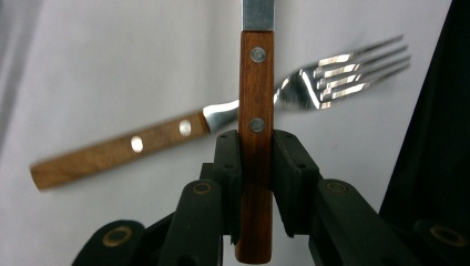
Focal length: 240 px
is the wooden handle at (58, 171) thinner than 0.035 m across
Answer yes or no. Yes
